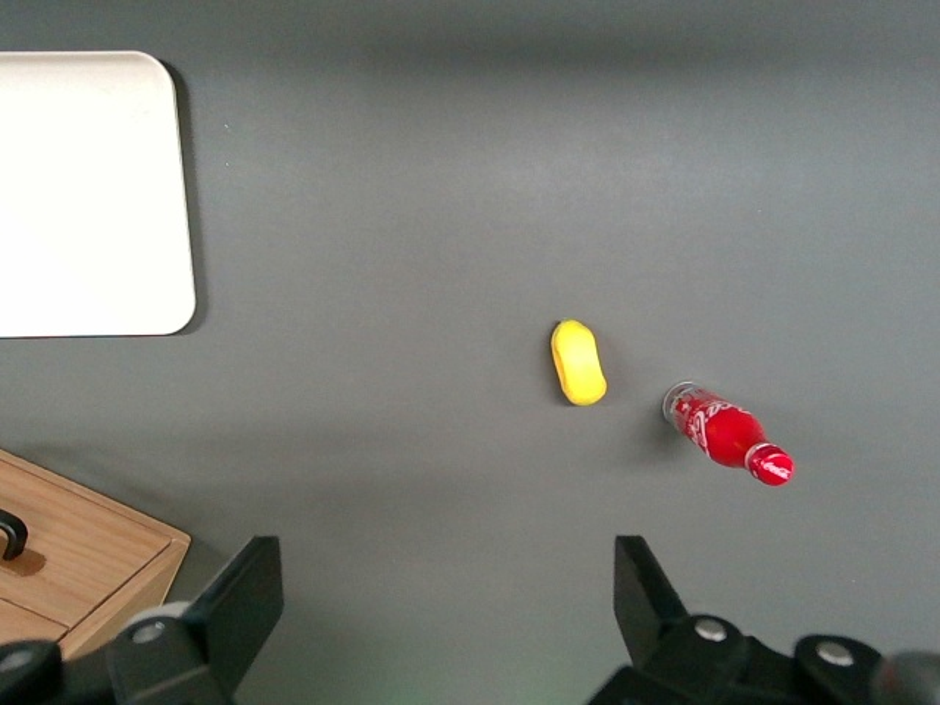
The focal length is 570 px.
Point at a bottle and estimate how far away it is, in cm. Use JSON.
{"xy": [720, 426], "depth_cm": 48.2}
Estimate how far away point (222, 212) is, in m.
0.556
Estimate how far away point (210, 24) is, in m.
0.530
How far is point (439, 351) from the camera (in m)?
0.583
